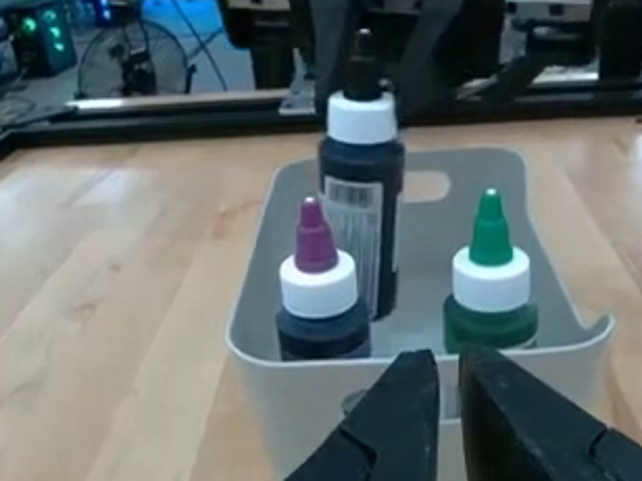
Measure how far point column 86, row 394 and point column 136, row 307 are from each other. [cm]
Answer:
About 8.1 cm.
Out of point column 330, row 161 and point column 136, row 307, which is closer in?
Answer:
Point column 330, row 161 is the nearer one.
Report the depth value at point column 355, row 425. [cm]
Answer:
About 7.6 cm.
